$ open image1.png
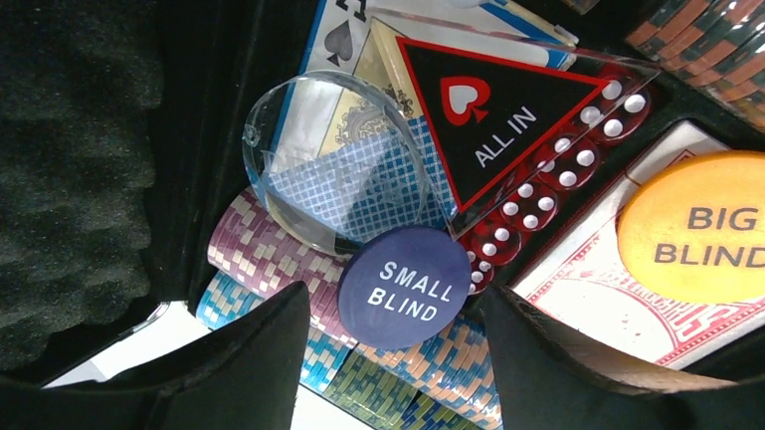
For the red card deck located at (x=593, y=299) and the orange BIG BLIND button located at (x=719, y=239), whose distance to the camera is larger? Given the red card deck located at (x=593, y=299) and the orange BIG BLIND button located at (x=719, y=239), the farther one from the lens is the red card deck.
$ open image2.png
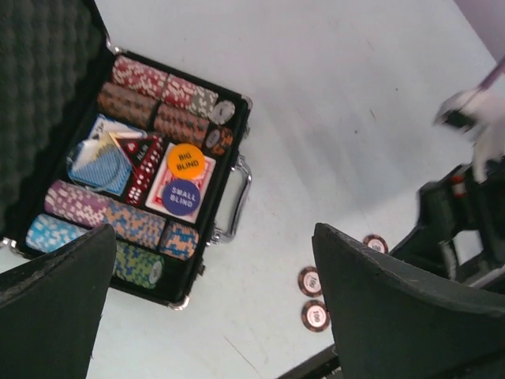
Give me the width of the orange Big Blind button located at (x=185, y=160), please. A grasp on the orange Big Blind button located at (x=185, y=160) requires a jaw opening of about 5.0 centimeters.
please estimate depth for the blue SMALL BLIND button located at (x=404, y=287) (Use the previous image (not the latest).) Measured from the camera, the blue SMALL BLIND button located at (x=404, y=287) is 14.0 centimeters away.
